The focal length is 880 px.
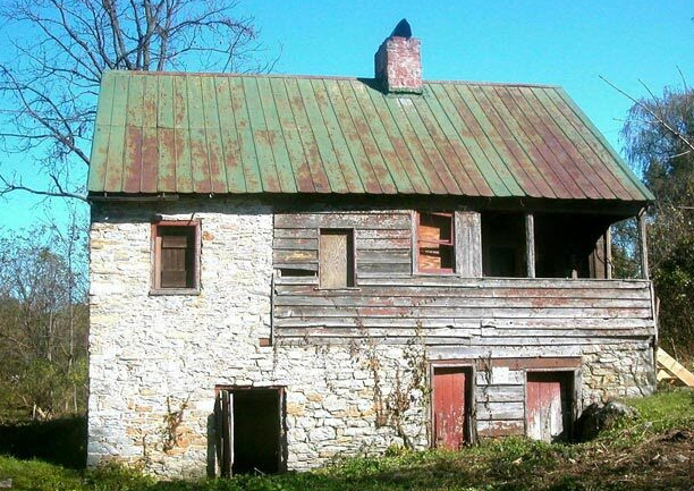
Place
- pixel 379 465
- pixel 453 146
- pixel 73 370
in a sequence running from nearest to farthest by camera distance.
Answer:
pixel 379 465, pixel 453 146, pixel 73 370

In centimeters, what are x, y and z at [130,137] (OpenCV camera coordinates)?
(-388, -194, 1587)

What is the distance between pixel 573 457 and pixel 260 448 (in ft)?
27.3

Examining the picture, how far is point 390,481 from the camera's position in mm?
11576

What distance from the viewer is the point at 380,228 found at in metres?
15.4

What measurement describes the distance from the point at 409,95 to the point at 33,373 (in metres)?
12.0

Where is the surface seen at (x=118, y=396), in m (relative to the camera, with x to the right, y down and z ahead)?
(-3.73, 2.46, 14.36)

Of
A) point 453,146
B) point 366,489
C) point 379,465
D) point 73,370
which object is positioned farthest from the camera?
point 73,370

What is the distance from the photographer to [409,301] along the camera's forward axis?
15.3 meters

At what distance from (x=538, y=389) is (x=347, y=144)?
5.74 metres

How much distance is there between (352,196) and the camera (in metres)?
15.3

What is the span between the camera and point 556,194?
1573cm

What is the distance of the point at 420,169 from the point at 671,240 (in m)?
11.0

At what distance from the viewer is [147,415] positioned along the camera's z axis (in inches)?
566

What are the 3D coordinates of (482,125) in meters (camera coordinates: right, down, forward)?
(2.79, -2.47, 18.00)

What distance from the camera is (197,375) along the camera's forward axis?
14555 mm

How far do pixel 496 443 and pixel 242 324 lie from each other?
472cm

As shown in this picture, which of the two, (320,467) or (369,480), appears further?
(320,467)

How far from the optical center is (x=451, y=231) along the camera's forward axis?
15.8m

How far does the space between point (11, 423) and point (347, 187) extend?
10.9 m

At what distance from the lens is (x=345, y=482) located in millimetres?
11767

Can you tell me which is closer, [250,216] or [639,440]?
[639,440]

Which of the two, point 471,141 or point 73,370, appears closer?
point 471,141
